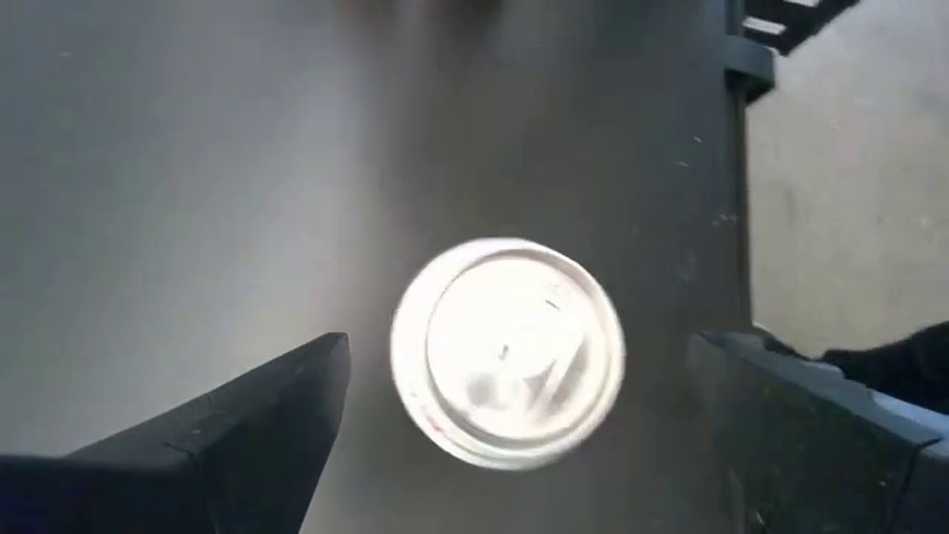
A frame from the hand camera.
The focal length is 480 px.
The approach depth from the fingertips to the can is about 15 millimeters.
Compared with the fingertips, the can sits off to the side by 2 millimeters to the left.
